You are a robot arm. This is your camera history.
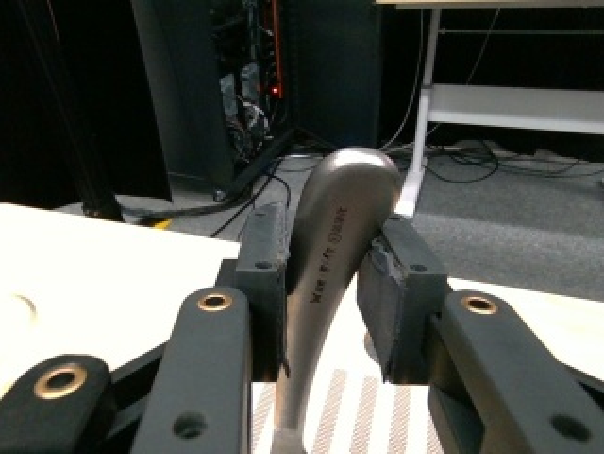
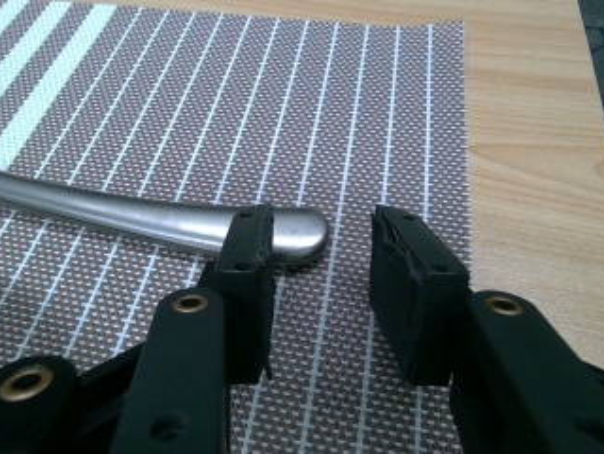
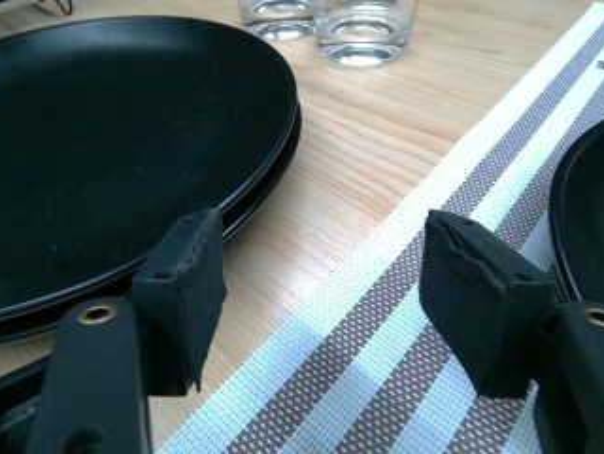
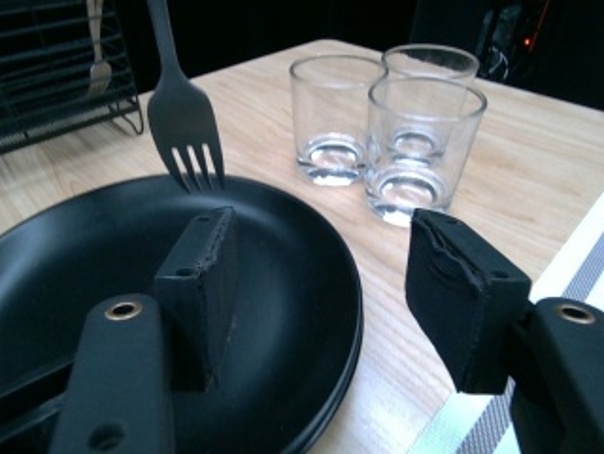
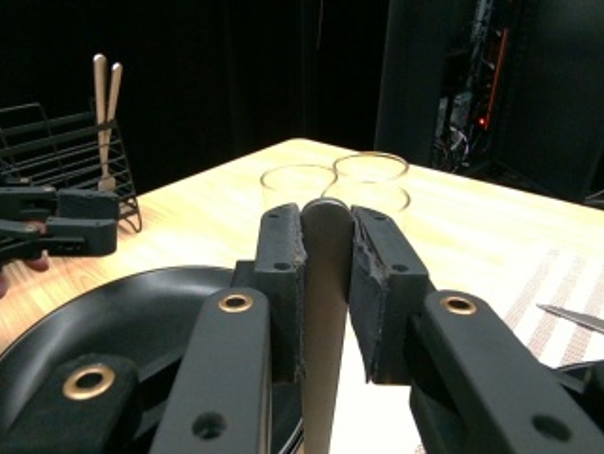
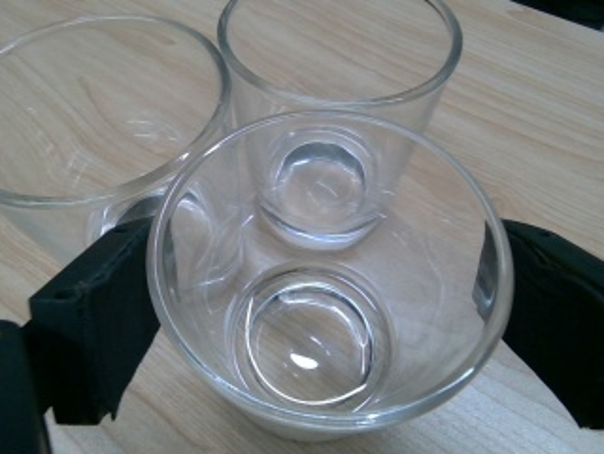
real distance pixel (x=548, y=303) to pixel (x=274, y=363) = 0.10 m
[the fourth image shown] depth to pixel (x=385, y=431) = 0.18 m
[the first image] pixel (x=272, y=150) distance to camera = 1.80 m
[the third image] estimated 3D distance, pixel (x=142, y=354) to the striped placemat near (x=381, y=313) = 0.09 m
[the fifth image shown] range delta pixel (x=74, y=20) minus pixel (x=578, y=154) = -0.51 m
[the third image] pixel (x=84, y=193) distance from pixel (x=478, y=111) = 0.20 m
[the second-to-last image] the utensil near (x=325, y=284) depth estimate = 0.11 m
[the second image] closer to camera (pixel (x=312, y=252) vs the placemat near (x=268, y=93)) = Pixel (x=312, y=252)
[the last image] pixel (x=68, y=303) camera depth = 0.06 m
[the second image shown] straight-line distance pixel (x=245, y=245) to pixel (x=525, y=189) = 0.10 m
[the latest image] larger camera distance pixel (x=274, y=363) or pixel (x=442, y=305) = Pixel (x=274, y=363)
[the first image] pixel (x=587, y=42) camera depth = 1.47 m
